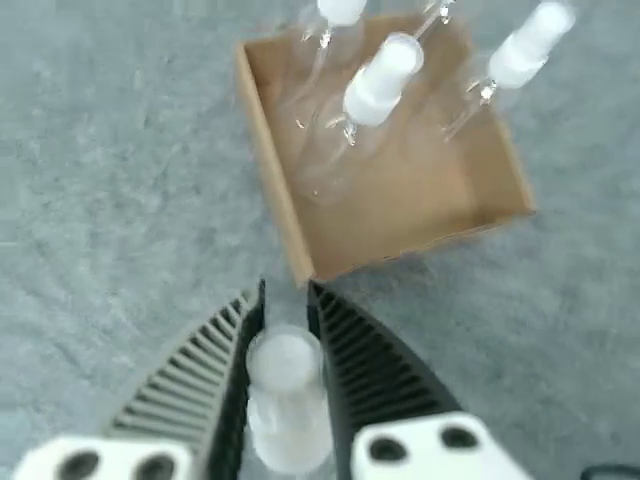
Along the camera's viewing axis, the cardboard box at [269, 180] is 31.7 cm out.
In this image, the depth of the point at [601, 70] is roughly 39.9 cm.
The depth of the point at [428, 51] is 36.9 cm.
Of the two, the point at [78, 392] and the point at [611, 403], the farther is the point at [611, 403].
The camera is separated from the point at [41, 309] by 30.1 cm.
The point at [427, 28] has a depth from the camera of 35.0 cm.
